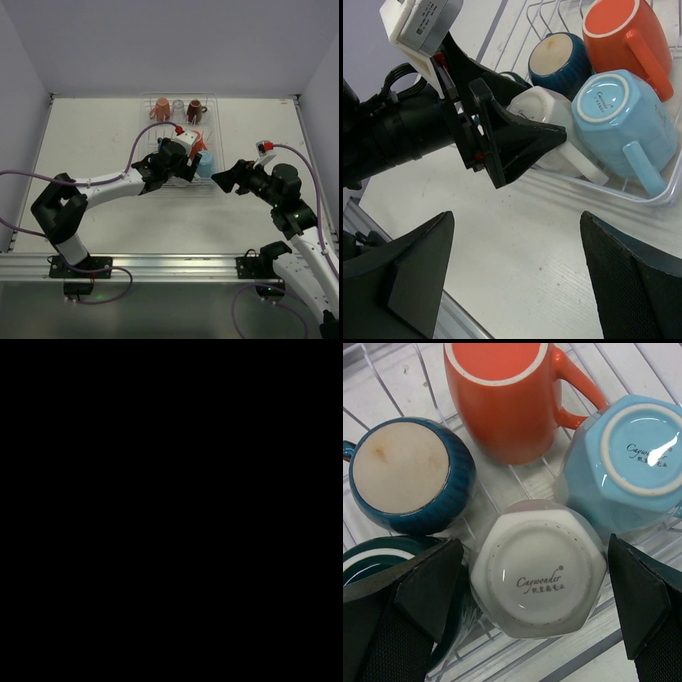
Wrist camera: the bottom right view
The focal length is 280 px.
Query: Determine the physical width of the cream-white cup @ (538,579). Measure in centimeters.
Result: Maybe 6.1 cm.
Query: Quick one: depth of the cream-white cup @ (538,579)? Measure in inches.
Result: About 4.8 in.
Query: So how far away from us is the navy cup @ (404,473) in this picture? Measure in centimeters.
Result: That's 17.6 cm.
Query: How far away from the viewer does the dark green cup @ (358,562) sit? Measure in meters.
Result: 0.147 m, roughly.
